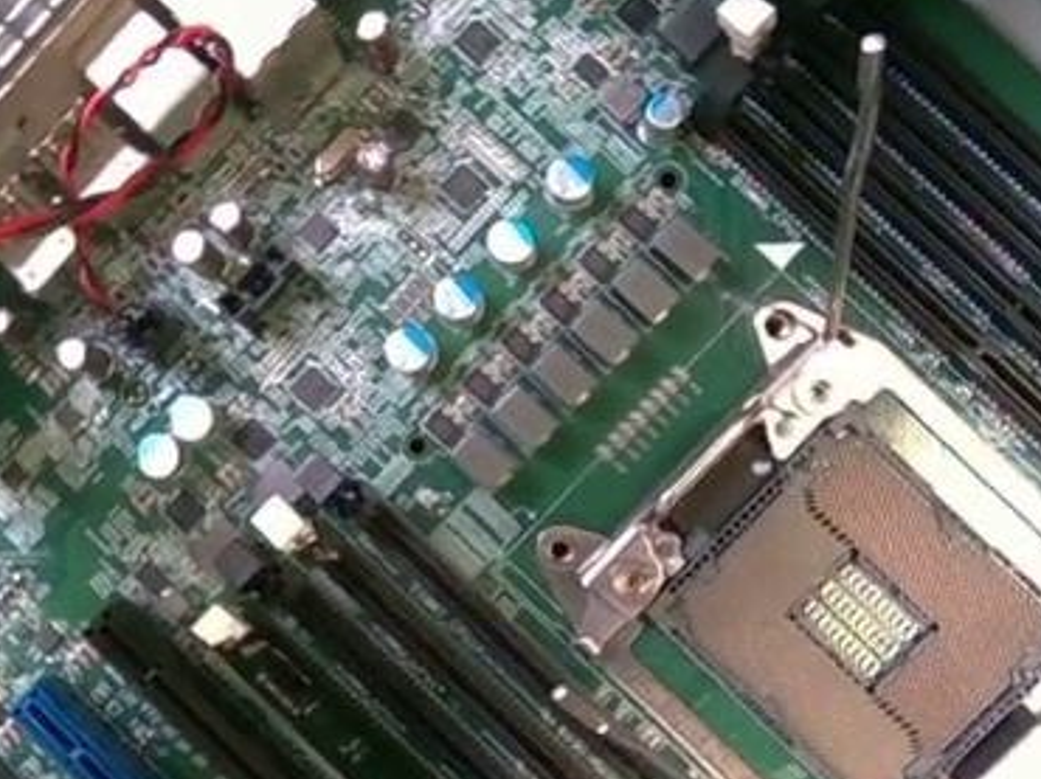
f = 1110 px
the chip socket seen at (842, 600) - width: 5.8 centimeters
